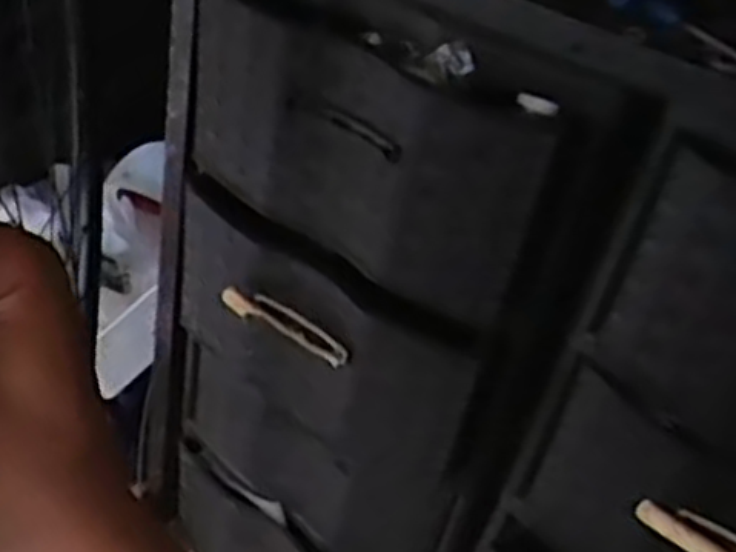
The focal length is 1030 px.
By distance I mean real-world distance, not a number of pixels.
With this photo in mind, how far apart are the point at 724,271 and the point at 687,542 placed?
21.4cm

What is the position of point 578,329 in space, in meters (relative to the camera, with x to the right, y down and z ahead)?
(0.148, 0.036, 0.792)

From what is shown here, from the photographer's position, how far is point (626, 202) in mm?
701

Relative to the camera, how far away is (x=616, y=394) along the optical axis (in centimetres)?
79.5

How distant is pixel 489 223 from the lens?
73.0 centimetres

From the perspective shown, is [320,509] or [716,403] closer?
[716,403]

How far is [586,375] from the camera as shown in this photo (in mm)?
816

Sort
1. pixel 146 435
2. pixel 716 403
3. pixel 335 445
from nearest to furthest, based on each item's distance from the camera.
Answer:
pixel 716 403 < pixel 335 445 < pixel 146 435

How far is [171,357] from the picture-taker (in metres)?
1.114

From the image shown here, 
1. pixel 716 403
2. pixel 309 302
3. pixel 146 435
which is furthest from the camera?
pixel 146 435

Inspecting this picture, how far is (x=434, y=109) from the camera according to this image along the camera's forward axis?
0.690 meters

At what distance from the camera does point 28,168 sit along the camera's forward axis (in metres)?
1.107

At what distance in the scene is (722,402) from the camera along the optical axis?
73.9 cm

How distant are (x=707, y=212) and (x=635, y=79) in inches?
3.91

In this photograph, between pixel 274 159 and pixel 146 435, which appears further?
pixel 146 435

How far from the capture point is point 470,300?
2.539 feet

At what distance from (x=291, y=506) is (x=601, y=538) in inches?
14.09

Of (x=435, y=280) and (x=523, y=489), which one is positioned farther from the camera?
(x=523, y=489)

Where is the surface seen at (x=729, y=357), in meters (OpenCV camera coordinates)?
(0.225, 0.048, 0.716)

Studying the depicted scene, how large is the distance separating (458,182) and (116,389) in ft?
2.154

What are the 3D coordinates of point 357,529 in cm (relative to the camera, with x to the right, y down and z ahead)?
(-1.5, 24.5, 105.6)

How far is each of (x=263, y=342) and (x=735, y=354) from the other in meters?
0.384

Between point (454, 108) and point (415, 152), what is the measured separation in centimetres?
5.0
